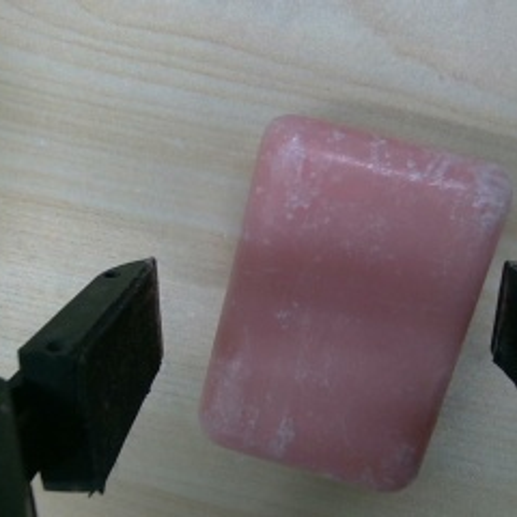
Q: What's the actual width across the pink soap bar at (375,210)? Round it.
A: Approximately 5 centimetres.
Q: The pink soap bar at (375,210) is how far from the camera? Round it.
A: It's about 9 centimetres away.
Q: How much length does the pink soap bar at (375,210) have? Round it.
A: I'd put the pink soap bar at (375,210) at 7 centimetres.
